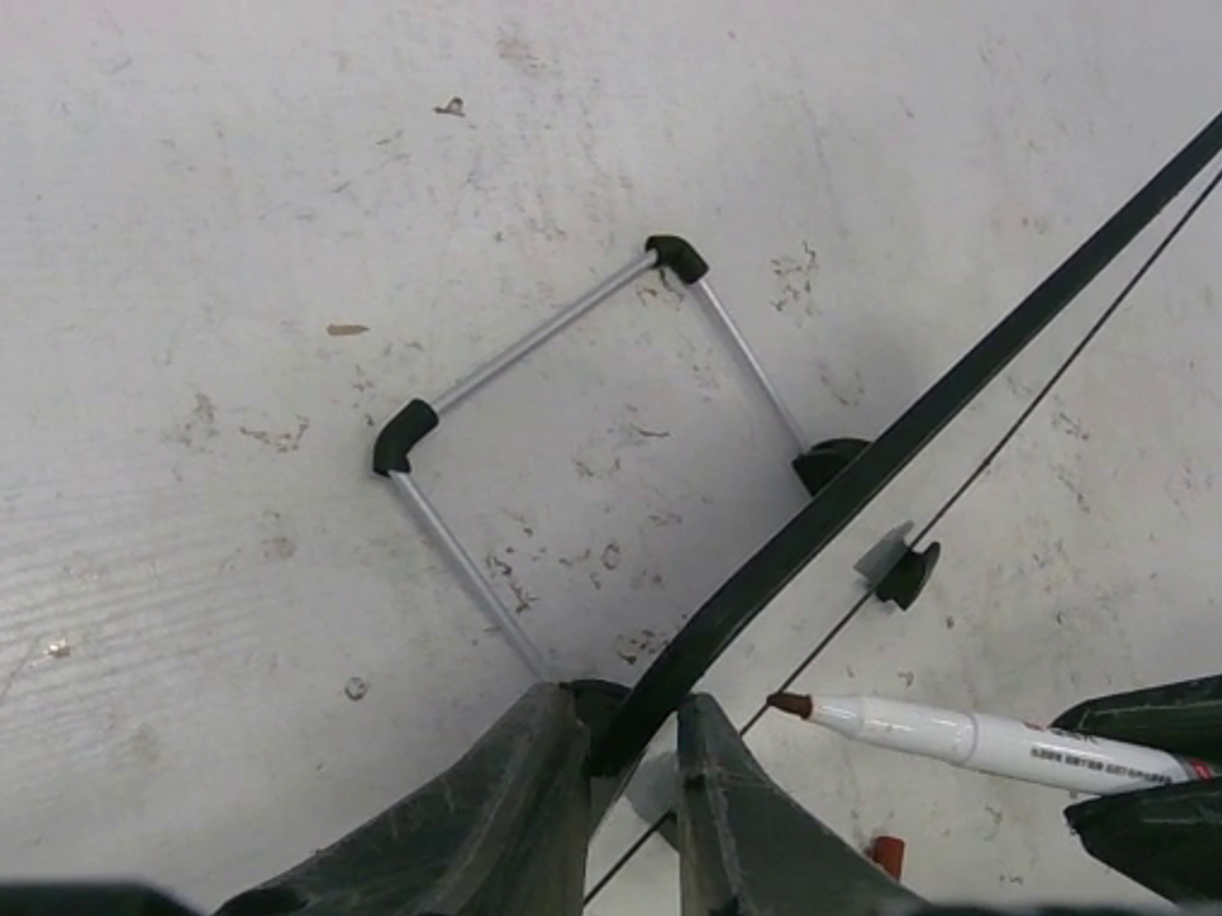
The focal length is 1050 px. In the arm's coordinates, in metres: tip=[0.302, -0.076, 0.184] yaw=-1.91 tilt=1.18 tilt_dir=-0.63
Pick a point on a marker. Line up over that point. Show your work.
Marker: pixel (1025, 753)
Going straight down, the gripper lands at: (295, 753)
Error right in the picture ≈ 0.070 m
Error up in the picture ≈ -0.005 m
Picture right, in the arm's axes = (cos(yaw), sin(yaw)) = (cos(-1.91), sin(-1.91)) = (-0.333, -0.943)
Picture up, in the arm's axes = (-sin(yaw), cos(yaw)) = (0.943, -0.333)
Move = error right × picture right + error up × picture up = 0.070 × (-0.333, -0.943) + (-0.005) × (0.943, -0.333) = (-0.028, -0.064) m
Goal = tip + move = (0.302, -0.076) + (-0.028, -0.064) = (0.274, -0.140) m
Length of the move = √((-0.028)² + (-0.064)²) = 0.070 m
Lined up to begin with (within 0.02 m)? 0.070 ≥ 0.02, so no
